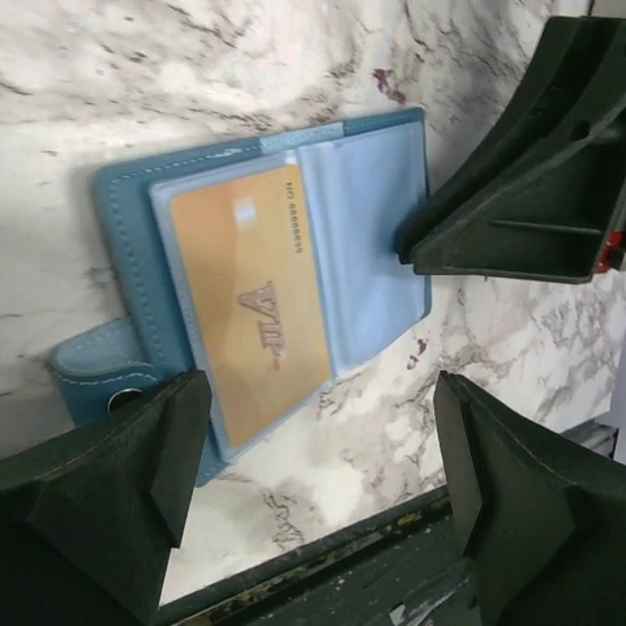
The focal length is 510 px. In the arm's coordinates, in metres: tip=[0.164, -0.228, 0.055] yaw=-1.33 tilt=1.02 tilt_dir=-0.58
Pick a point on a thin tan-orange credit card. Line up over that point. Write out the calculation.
Thin tan-orange credit card: pixel (248, 288)
Where the gripper would land: (244, 359)
Offset right in the image ≈ 0.003 m
Offset up in the image ≈ 0.024 m
Image right, in the arm's axes = (cos(yaw), sin(yaw)) = (cos(-1.33), sin(-1.33)) = (0.238, -0.971)
Image up, in the arm's axes = (-sin(yaw), cos(yaw)) = (0.971, 0.238)
Move = offset right * image right + offset up * image up = 0.003 * (0.238, -0.971) + 0.024 * (0.971, 0.238) = (0.024, 0.003) m
Goal = tip + move = (0.164, -0.228) + (0.024, 0.003) = (0.188, -0.225) m
Length of the move = sqrt(0.024^2 + 0.003^2) = 0.024 m
Lined up before the move (within 0.02 m)? 0.024 >= 0.02, so no
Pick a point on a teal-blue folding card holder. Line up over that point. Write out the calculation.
Teal-blue folding card holder: pixel (364, 261)
Where the gripper would land: (244, 359)
Offset right in the image ≈ 0.065 m
Offset up in the image ≈ 0.026 m
Image right, in the arm's axes = (cos(yaw), sin(yaw)) = (cos(-1.33), sin(-1.33)) = (0.238, -0.971)
Image up, in the arm's axes = (-sin(yaw), cos(yaw)) = (0.971, 0.238)
Move = offset right * image right + offset up * image up = 0.065 * (0.238, -0.971) + 0.026 * (0.971, 0.238) = (0.041, -0.057) m
Goal = tip + move = (0.164, -0.228) + (0.041, -0.057) = (0.205, -0.285) m
Length of the move = sqrt(0.041^2 + (-0.057)^2) = 0.070 m
Lined up before the move (within 0.02 m)? 0.070 >= 0.02, so no
